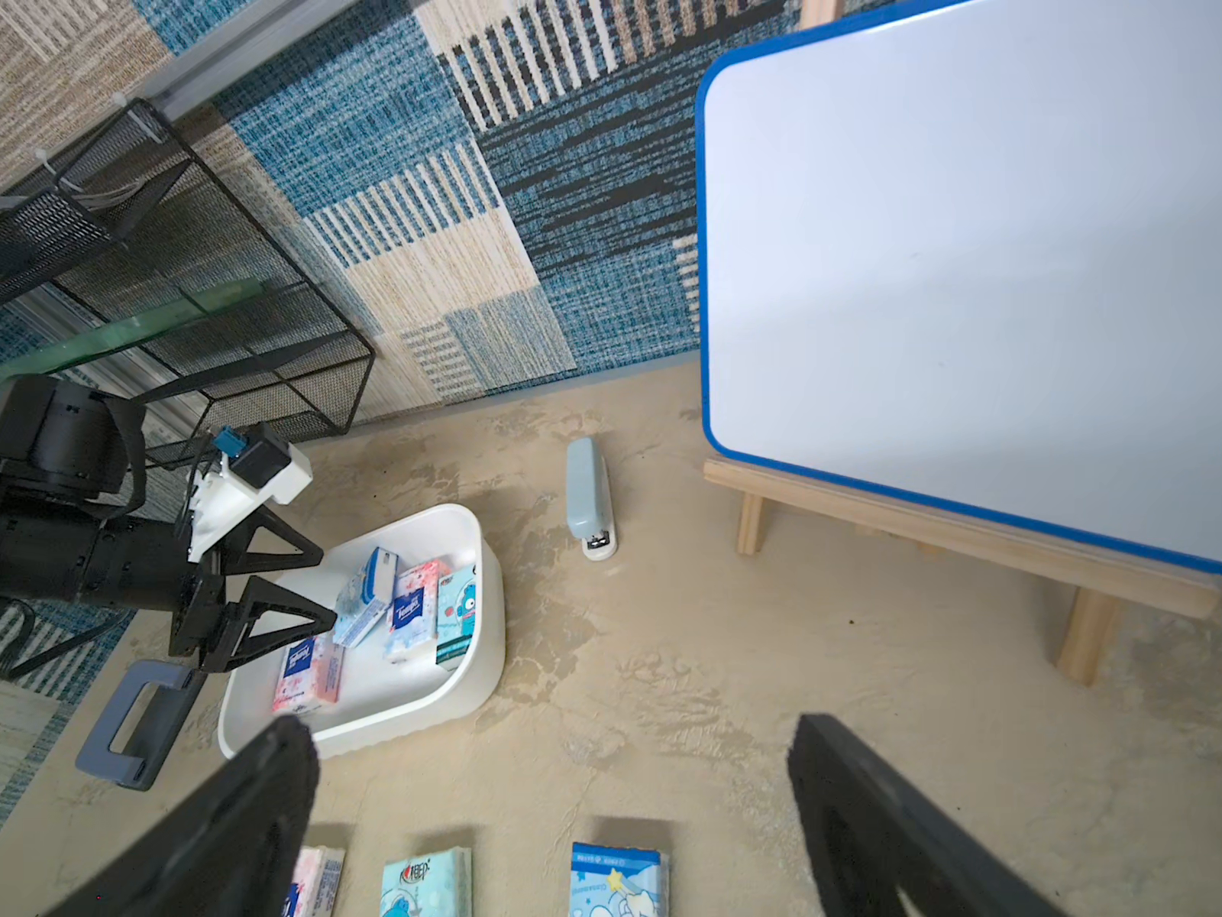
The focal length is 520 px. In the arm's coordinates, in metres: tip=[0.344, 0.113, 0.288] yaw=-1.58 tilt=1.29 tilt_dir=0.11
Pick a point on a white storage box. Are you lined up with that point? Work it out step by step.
White storage box: at (415, 708)
Going straight down, the gripper lands: below the image
Gap right in the image ≈ -0.194 m
Gap up in the image ≈ 0.109 m
Image right, in the arm's axes = (cos(yaw), sin(yaw)) = (cos(-1.58), sin(-1.58)) = (-0.009, -1.000)
Image up, in the arm's axes = (-sin(yaw), cos(yaw)) = (1.000, -0.009)
Move = gap right × image right + gap up × image up = -0.194 × (-0.009, -1.000) + 0.109 × (1.000, -0.009) = (0.111, 0.193) m
Target = tip + move = (0.344, 0.113) + (0.111, 0.193) = (0.455, 0.306) m
Distance to move = √(0.111² + 0.193²) = 0.223 m
Lined up (within 0.02 m)? 0.223 ≥ 0.02, so no
